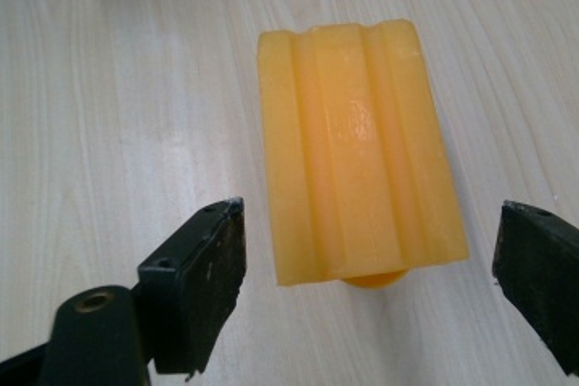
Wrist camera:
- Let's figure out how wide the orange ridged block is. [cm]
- 6.9cm
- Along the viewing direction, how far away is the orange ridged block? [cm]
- 12.9cm
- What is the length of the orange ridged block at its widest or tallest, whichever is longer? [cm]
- 11.3cm
